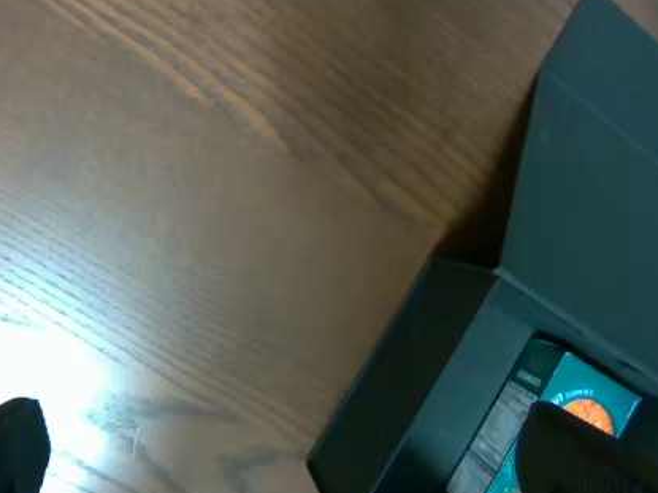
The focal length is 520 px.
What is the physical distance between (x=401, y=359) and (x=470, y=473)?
12.0 centimetres

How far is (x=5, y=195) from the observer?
30.3 cm

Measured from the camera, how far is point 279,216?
358mm

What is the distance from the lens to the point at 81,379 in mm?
330

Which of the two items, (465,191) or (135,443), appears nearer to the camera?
(135,443)

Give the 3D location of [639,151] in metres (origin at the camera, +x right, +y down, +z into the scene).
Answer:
(0.246, -0.076, 0.433)

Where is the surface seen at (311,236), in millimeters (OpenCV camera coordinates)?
(-13, -7, 366)

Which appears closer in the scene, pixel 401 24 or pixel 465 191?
pixel 401 24

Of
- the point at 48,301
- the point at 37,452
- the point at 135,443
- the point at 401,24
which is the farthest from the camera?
the point at 401,24

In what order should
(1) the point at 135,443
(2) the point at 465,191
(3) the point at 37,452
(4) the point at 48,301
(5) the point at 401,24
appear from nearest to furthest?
(3) the point at 37,452, (4) the point at 48,301, (1) the point at 135,443, (5) the point at 401,24, (2) the point at 465,191

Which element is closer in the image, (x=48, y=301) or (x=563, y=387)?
(x=48, y=301)

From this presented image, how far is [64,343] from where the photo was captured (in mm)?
324

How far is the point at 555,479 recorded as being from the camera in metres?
0.086

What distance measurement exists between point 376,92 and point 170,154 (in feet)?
0.493

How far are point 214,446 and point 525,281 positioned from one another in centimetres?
23.8

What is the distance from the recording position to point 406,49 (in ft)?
1.220

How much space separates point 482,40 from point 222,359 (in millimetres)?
298

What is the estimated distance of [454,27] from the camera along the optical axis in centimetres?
38.1

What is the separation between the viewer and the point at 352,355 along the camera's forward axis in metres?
0.386

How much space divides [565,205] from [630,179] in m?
0.089

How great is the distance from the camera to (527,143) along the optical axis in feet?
1.193

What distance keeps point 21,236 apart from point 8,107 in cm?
8.1

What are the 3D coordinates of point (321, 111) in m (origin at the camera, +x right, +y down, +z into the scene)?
(-0.006, -0.093, 0.358)
